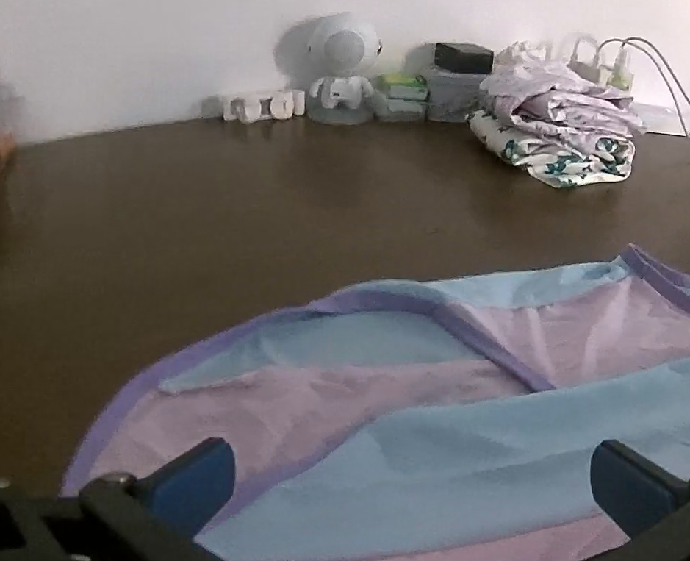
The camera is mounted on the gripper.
**Point <302, 323> is how far from the camera (millimetres)? Number only.**
312

**The dark brown wooden table at <195, 240> is how far from the camera (millimetres)? Number only.**
405

**Point <1, 156> is how far from the camera (millimetres)? Number only.**
564

**Point <627, 276> is how far from the camera (millimetres)? Number only.**
359

**Point <270, 425> is how far from the camera (millimetres)? Number only.**
249

**Point <349, 269> is how far from the camera (millimetres)? Number only.**
371

**Work out whether point <93, 387> or point <73, 133> is the more distant one.**
point <73, 133>

